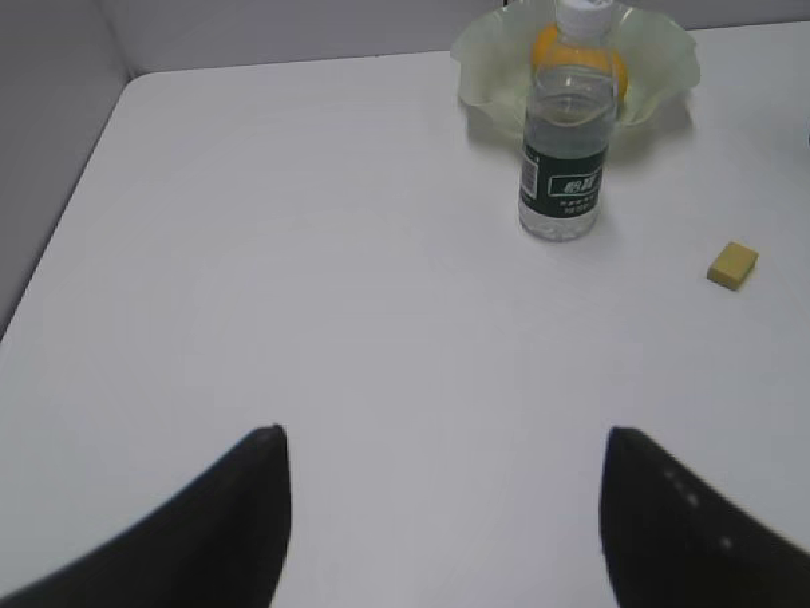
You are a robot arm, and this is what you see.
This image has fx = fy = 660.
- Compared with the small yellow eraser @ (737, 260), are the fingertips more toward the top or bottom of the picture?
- The fingertips are nearer the bottom of the picture than the small yellow eraser @ (737, 260).
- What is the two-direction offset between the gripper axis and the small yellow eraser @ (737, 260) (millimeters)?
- Aligning the claw with the small yellow eraser @ (737, 260) in the tool frame takes 207 millimeters to the right and 67 millimeters down.
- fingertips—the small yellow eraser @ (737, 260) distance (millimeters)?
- The gap between the jaw tips and the small yellow eraser @ (737, 260) is about 399 millimeters.
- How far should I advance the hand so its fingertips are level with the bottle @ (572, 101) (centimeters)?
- The gripper's remaining advance to be level with the bottle @ (572, 101) is 33.1 centimeters.
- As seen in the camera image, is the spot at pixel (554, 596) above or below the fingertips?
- In the camera image, the spot at pixel (554, 596) is below the fingertips.
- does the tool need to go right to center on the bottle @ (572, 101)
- yes
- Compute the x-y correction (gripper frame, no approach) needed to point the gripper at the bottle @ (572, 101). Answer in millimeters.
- The sideways and vertical offset from the gripper's axis to the bottle @ (572, 101) is 86 millimeters to the right and 39 millimeters up.
